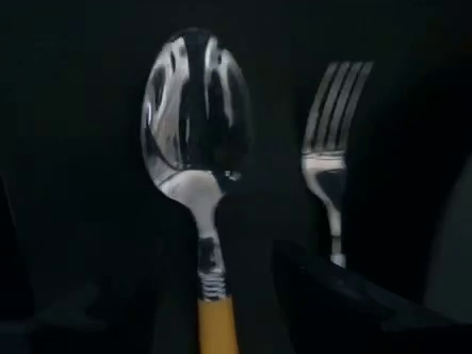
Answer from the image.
Side offset from my fingertips to the fork near [331, 160]? A rough figure will do. Reply in plain English.
=> 5 centimetres right to line up with the fork near [331, 160].
Does the TCP fall short of the spoon near [198, 127] after 10 centimetres along its heading? True or false?
=> false
Does the robot need to move its hand up or down, as its camera sees things, to point at the spoon near [198, 127]? Reply in plain English.
=> Nudge it up.
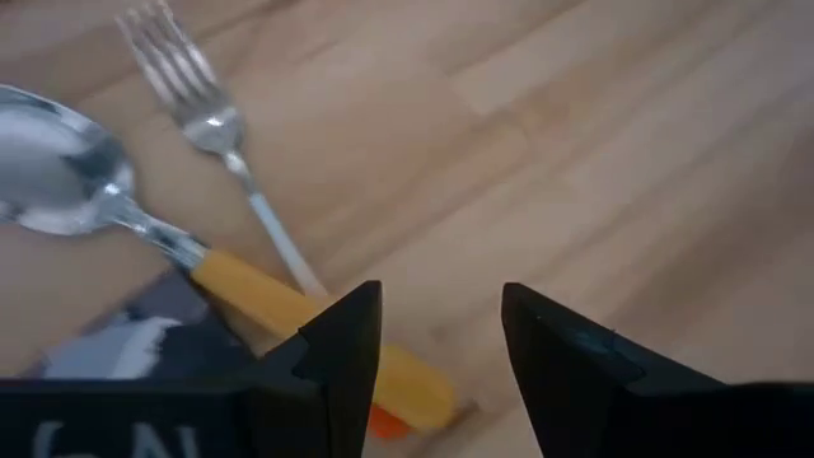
Side offset from my fingertips to the fork near [191, 88]? A rough figure will do. Reply in plain English.
=> 9 centimetres left to line up with the fork near [191, 88].
Does the TCP fall short of the fork near [191, 88] after 10 centimetres along its heading? True or false?
=> false
Does the robot need to move its hand up or down, as its camera sees things, to point at the spoon near [76, 172]? Reply in plain English.
=> Nudge it up.
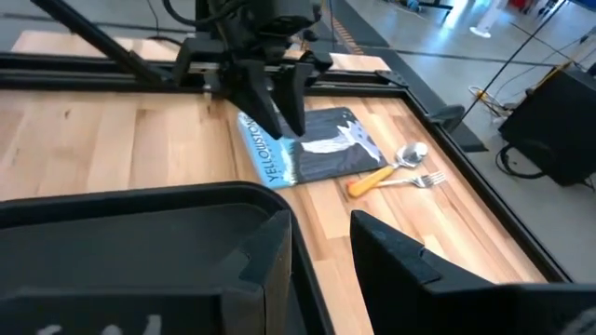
Side offset from my fingertips to the spoon near [391, 167]? A rough figure will do. Reply in plain English.
=> 14 centimetres right to line up with the spoon near [391, 167].
Does the TCP fall short of the spoon near [391, 167] after 20 centimetres along its heading? True or false?
=> true
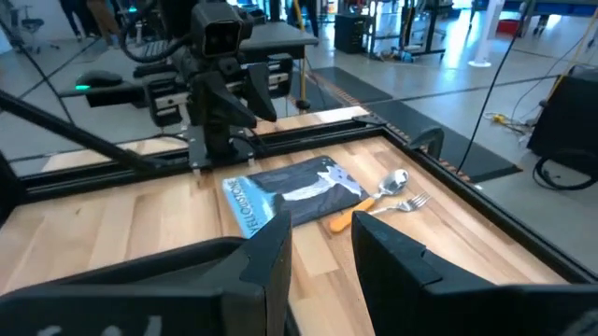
Side offset from my fingertips to the fork near [411, 203]? A rough figure will do. Reply in plain English.
=> 17 centimetres right to line up with the fork near [411, 203].
Does the TCP fall short of the spoon near [392, 180] after 80 centimetres along its heading? True or false?
=> false
